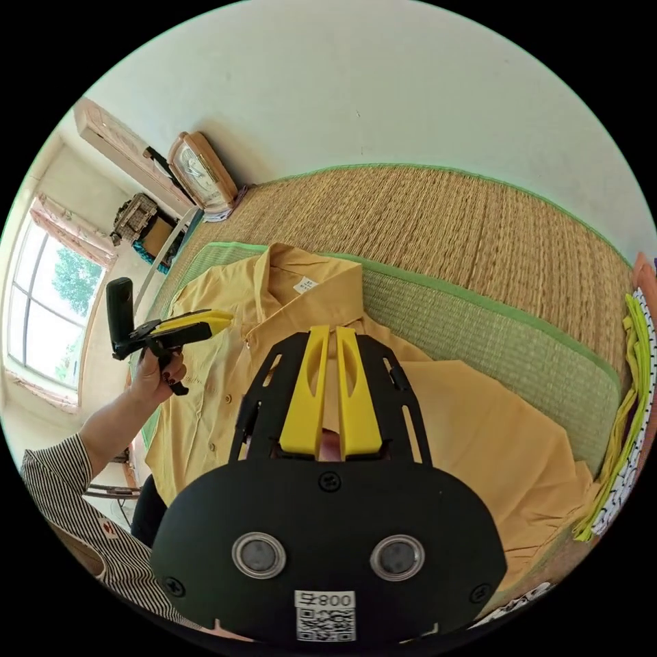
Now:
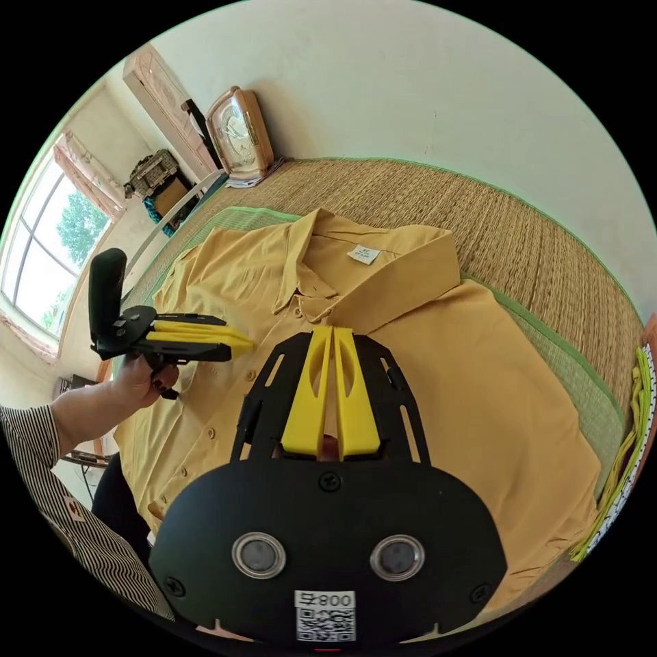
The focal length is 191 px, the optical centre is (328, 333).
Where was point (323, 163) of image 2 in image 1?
[279, 185]
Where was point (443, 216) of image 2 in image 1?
[378, 216]
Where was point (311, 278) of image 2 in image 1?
[275, 307]
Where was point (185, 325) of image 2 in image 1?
moved
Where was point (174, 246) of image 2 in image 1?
[170, 286]
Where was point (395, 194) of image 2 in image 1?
[337, 204]
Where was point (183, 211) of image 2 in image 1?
[173, 248]
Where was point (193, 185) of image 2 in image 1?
[176, 221]
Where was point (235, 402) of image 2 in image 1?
[235, 409]
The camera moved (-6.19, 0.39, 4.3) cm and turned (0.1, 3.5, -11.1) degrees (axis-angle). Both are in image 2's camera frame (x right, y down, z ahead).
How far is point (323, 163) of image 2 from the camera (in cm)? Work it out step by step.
Same point in image 1: (279, 185)
Lens distortion: too large to triangulate
Depth by eye ≈ 34.6 cm
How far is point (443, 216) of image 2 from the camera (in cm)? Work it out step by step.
Same point in image 1: (378, 216)
Lens distortion: too large to triangulate
Depth by eye ≈ 19.0 cm
